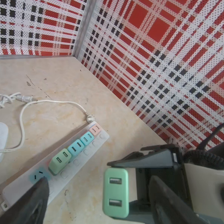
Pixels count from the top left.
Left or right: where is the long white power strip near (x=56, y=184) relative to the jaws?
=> left
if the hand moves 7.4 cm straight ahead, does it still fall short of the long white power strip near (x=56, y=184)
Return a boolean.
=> true
